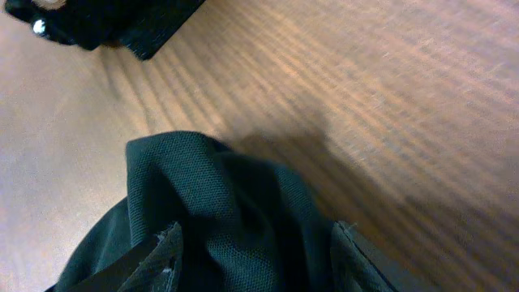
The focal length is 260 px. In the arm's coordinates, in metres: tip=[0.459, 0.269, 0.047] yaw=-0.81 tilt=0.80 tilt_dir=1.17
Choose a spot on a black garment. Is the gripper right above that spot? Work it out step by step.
Black garment: pixel (219, 203)
Where the gripper would land: (256, 241)
Gap right in the picture ≈ -0.008 m
Gap up in the picture ≈ 0.012 m
Picture right, in the arm's axes = (cos(yaw), sin(yaw)) = (cos(-0.81), sin(-0.81)) = (0.689, -0.724)
Picture up, in the arm's axes = (-sin(yaw), cos(yaw)) = (0.724, 0.689)
Move = gap right · picture right + gap up · picture up = -0.008 · (0.689, -0.724) + 0.012 · (0.724, 0.689) = (0.003, 0.014) m
Target = tip + move = (0.459, 0.269) + (0.003, 0.014) = (0.462, 0.283) m
Distance to move = √(0.003² + 0.014²) = 0.014 m
Lined up (within 0.02 m)? 0.014 < 0.02, so yes
